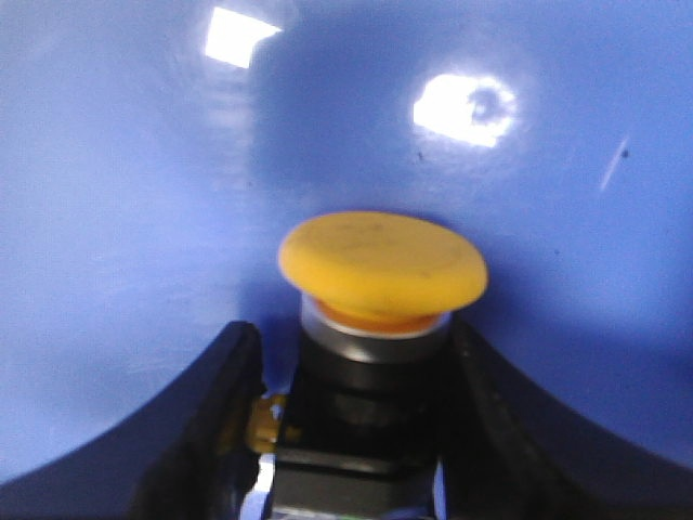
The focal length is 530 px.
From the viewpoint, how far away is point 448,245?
110mm

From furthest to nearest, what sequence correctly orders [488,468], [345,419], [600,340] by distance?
[600,340]
[345,419]
[488,468]

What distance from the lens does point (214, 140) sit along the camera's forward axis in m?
0.117

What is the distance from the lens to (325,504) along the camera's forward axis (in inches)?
3.90

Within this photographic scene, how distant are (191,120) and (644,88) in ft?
0.313

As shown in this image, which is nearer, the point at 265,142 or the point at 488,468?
the point at 488,468

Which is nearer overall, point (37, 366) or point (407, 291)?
point (407, 291)

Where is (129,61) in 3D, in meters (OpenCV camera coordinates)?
(-0.046, -0.037, 0.113)

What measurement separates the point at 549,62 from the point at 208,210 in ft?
0.261

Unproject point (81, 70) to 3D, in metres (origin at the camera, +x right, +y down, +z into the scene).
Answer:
(-0.056, -0.035, 0.114)

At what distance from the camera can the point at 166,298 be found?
0.127 metres

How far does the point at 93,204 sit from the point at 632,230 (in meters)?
0.121

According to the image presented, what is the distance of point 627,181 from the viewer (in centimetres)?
11.5

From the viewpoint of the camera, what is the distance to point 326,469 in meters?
0.099

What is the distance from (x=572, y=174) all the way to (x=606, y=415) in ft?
0.200

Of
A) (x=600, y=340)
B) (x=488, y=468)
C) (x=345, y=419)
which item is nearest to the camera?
(x=488, y=468)

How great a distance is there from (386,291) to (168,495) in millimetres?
47

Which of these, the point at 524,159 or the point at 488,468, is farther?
the point at 524,159

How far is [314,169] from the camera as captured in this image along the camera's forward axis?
0.385 feet

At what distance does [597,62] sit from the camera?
10.9cm

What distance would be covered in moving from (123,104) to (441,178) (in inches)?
2.77

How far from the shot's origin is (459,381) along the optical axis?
0.327ft

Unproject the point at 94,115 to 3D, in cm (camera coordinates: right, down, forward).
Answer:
(-5.5, -2.6, 11.6)
